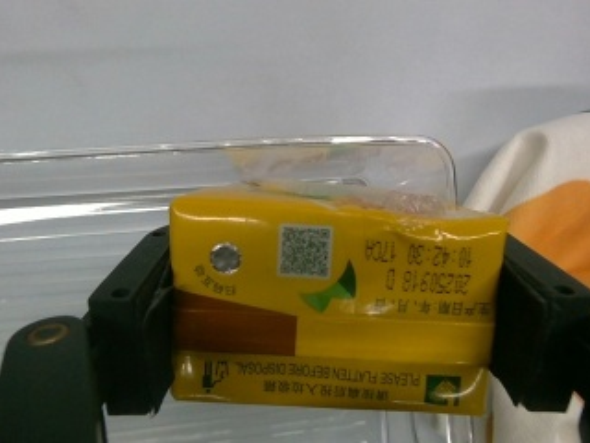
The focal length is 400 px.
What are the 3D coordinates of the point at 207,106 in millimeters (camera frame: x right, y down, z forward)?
(-41, -54, 188)

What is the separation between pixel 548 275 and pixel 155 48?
181 mm

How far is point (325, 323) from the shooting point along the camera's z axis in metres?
0.075

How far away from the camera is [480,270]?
2.90 inches

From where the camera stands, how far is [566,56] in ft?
0.715

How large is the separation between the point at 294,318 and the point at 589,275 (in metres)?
0.155

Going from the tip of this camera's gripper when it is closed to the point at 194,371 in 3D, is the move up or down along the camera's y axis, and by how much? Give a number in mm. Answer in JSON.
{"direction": "down", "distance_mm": 22}

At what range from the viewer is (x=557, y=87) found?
0.217 m

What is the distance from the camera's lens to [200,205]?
0.072 m

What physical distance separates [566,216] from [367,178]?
0.087 metres

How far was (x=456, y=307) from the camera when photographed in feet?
0.246

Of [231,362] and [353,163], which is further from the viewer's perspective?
[353,163]

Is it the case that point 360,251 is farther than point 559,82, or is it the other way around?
point 559,82

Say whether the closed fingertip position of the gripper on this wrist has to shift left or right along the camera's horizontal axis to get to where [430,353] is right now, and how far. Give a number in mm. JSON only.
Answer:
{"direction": "right", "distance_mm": 19}

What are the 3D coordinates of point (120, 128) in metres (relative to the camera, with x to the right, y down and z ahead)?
(-0.080, -0.043, 0.182)

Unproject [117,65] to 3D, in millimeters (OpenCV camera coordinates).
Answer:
(-82, -72, 182)

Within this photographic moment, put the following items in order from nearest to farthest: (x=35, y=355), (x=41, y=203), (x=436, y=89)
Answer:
(x=35, y=355), (x=41, y=203), (x=436, y=89)

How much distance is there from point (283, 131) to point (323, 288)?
13.3cm

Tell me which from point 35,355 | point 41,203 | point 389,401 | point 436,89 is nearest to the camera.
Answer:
point 35,355

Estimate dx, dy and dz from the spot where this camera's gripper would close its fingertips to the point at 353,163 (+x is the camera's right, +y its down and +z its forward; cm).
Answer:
(2.2, -3.6, 8.4)

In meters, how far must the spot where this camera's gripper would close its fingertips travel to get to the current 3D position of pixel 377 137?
0.106

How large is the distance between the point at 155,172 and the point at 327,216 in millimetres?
134

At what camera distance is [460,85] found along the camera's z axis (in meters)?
0.208

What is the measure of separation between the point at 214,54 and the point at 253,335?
0.154 meters

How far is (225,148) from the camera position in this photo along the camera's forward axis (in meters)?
0.189

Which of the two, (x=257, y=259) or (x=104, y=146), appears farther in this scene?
(x=104, y=146)

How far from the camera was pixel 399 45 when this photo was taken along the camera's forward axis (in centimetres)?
20.3
